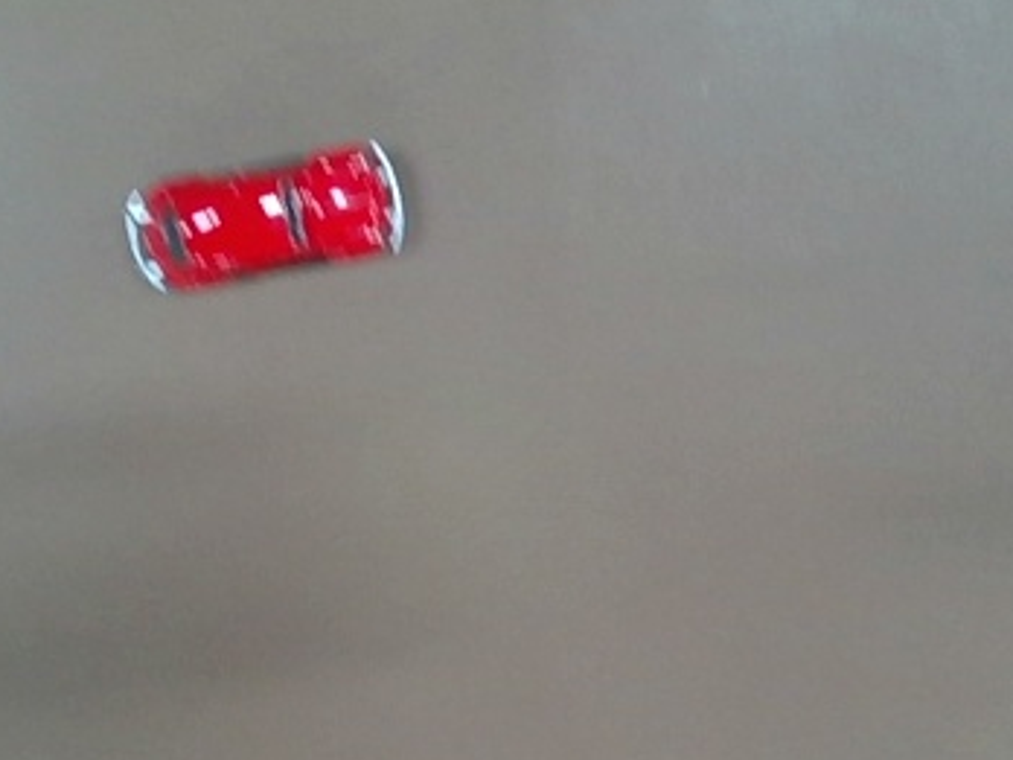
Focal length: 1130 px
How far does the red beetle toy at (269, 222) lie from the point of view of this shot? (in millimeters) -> The z-distance from the camera to the red beetle toy at (269, 222) is 475 mm.
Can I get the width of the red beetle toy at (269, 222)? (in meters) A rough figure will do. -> The width across the red beetle toy at (269, 222) works out to 0.04 m.
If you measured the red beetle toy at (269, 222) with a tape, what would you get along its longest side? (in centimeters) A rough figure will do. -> The longest visible dimension of the red beetle toy at (269, 222) is 12 cm.
